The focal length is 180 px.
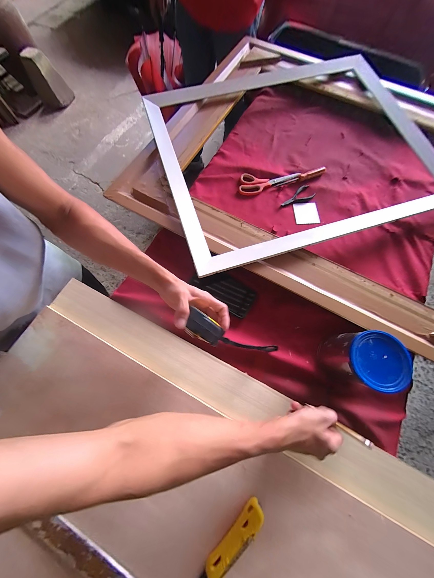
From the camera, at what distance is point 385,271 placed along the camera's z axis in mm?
492

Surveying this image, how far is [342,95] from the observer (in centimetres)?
63.9

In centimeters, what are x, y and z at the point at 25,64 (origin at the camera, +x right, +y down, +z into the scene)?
(-156.3, -183.0, 150.3)

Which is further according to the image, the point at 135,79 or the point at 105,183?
the point at 105,183

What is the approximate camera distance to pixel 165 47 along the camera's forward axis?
3.181 ft

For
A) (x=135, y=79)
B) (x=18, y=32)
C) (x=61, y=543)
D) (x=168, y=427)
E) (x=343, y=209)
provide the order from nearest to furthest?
(x=168, y=427) → (x=61, y=543) → (x=343, y=209) → (x=135, y=79) → (x=18, y=32)

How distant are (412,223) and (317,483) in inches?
26.86

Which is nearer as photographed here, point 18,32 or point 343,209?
point 343,209

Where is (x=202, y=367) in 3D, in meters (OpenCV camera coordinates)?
(-0.033, 0.175, 0.409)

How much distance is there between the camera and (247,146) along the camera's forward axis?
61.4 centimetres

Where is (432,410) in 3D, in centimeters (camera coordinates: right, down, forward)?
(127.4, 72.1, 108.8)

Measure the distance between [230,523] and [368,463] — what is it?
0.925 feet

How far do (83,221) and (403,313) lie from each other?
683 millimetres

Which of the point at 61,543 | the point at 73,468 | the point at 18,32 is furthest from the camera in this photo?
the point at 18,32

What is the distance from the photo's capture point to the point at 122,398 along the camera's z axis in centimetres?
37.8

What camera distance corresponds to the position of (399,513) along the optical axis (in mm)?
333

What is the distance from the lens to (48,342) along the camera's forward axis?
406mm

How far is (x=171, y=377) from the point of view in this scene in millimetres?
400

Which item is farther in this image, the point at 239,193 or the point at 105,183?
the point at 105,183

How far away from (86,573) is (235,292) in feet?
1.813

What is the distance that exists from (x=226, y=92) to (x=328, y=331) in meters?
0.792

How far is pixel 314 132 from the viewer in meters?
0.660

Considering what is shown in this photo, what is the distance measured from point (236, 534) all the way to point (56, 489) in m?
0.333
